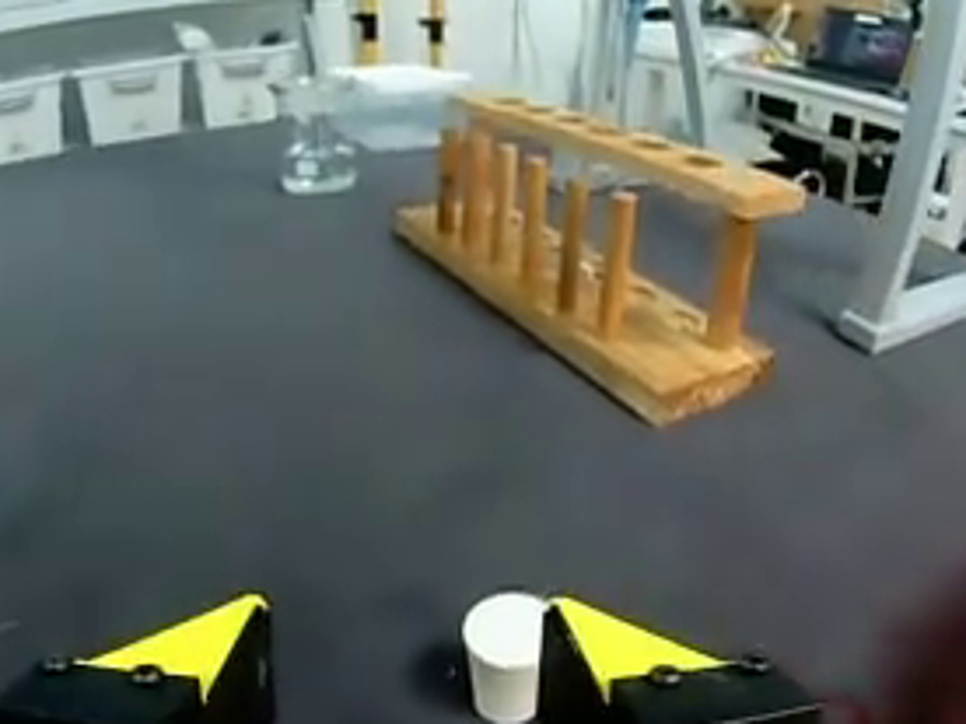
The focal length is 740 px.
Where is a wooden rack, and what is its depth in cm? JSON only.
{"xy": [663, 355], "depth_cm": 27.9}
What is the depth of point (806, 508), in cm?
21.1
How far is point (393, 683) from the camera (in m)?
0.163
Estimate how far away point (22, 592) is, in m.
0.184
